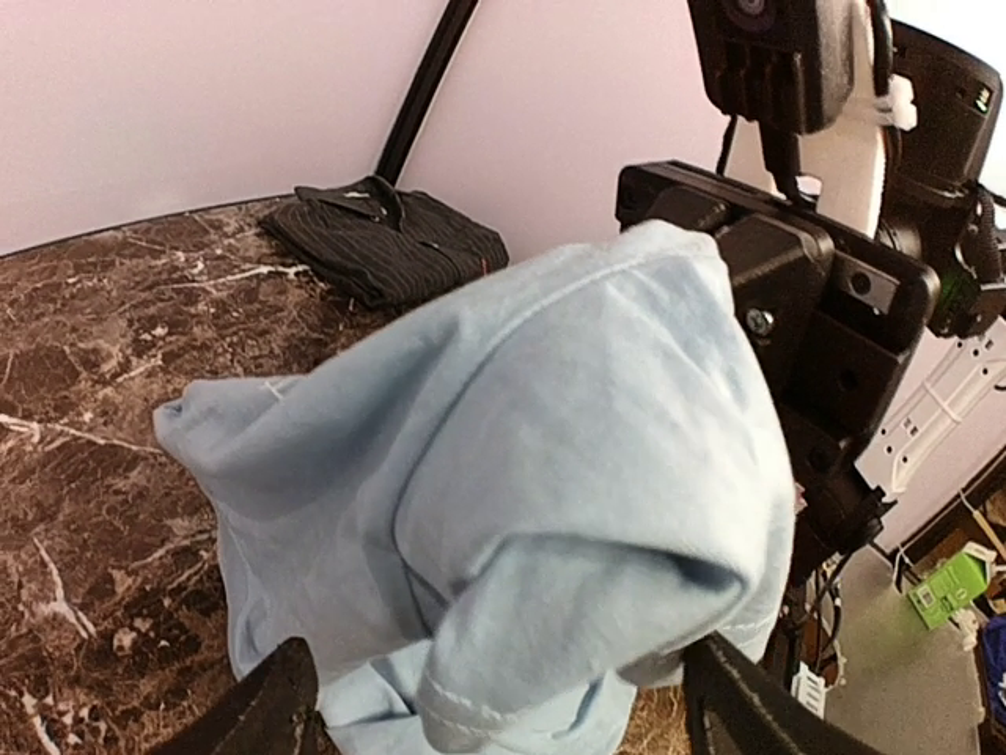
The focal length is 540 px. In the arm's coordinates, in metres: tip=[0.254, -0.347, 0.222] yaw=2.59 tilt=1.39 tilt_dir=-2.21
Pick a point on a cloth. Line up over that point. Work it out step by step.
Cloth: pixel (528, 491)
Where the gripper would land: (502, 665)
Error right in the picture ≈ -0.013 m, after correcting for the viewing angle (in raw pixels, the point is right of the landing spot)
Error up in the picture ≈ 0.010 m
Picture right, in the arm's axes = (cos(yaw), sin(yaw)) = (cos(2.59), sin(2.59)) = (-0.852, 0.524)
Picture up, in the arm's axes = (-sin(yaw), cos(yaw)) = (-0.524, -0.852)
Move = error right × picture right + error up × picture up = -0.013 × (-0.852, 0.524) + 0.010 × (-0.524, -0.852) = (0.006, -0.015) m
New position = tip + move = (0.254, -0.347) + (0.006, -0.015) = (0.260, -0.362) m
Length of the move = √(0.006² + (-0.015)²) = 0.016 m
Lined up before the move (within 0.02 m)? 0.016 < 0.02, so yes
